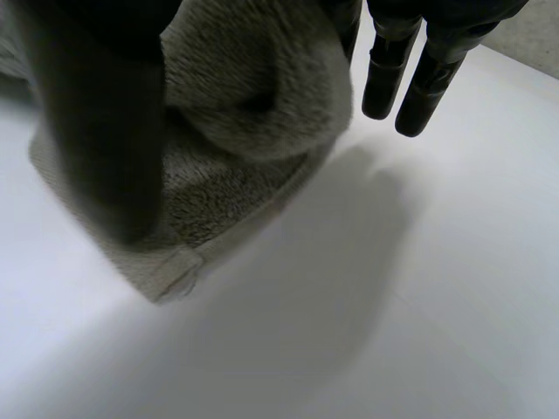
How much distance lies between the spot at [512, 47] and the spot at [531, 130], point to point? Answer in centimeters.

22.3cm.

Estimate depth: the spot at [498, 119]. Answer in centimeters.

36.2cm.

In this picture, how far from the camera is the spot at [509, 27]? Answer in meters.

0.494m.

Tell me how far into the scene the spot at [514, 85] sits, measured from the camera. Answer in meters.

0.431m.

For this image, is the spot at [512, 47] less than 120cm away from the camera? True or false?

True.

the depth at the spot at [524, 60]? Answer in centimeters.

49.6cm.

